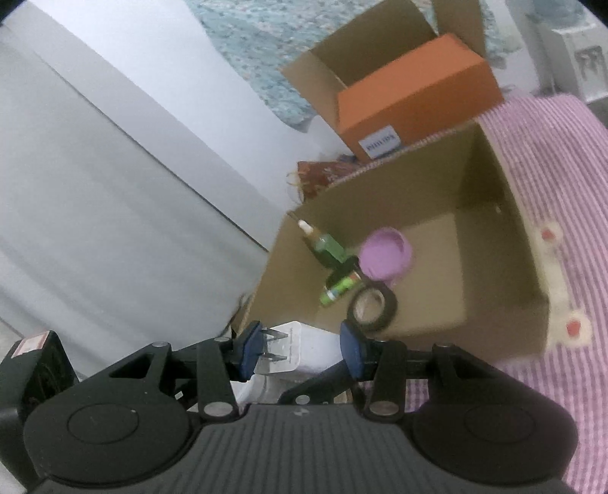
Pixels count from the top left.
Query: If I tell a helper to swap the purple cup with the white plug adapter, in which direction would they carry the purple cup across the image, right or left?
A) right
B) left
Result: B
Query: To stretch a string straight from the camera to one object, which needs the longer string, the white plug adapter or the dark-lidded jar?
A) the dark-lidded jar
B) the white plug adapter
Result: A
